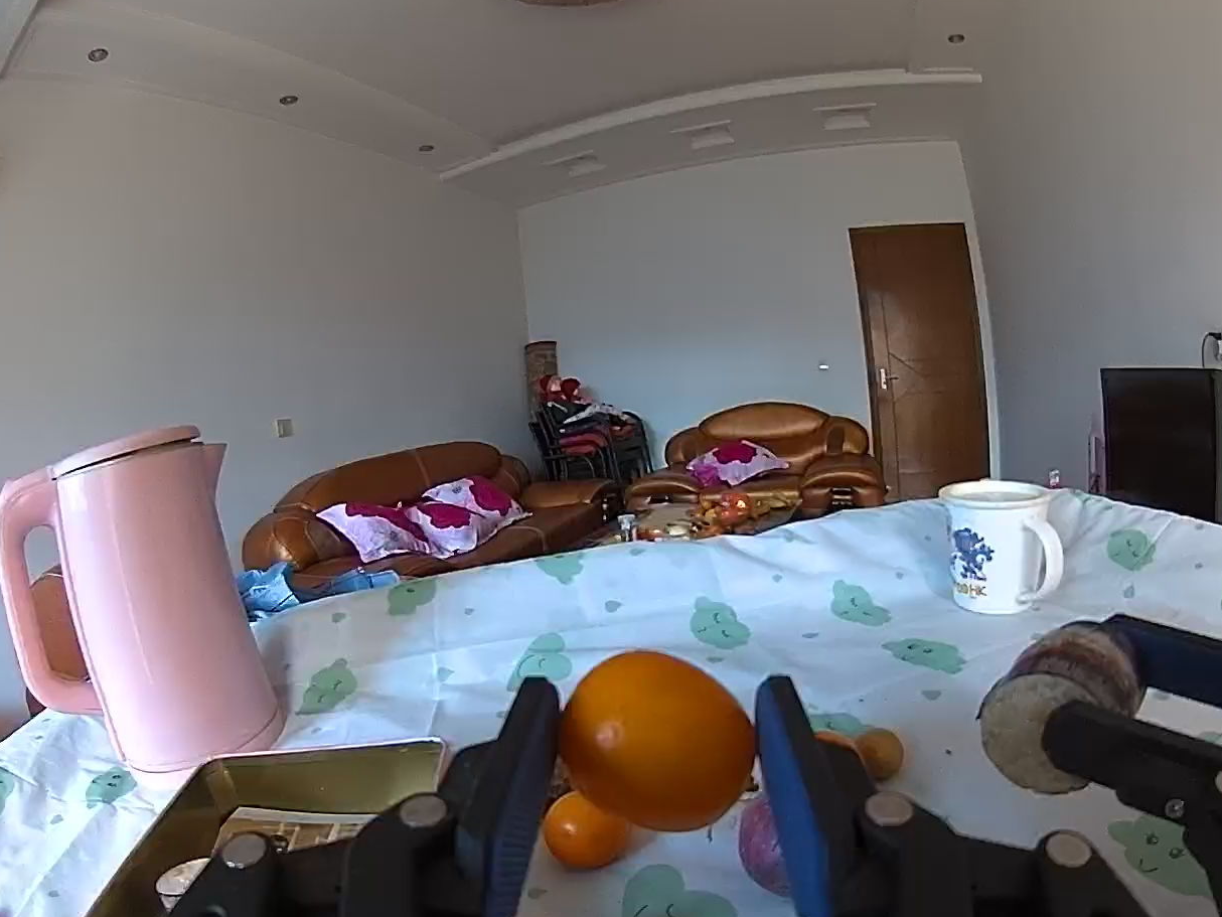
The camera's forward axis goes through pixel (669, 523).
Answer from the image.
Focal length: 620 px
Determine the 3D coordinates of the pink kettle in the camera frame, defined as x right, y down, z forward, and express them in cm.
(-30.6, 9.6, 29.9)
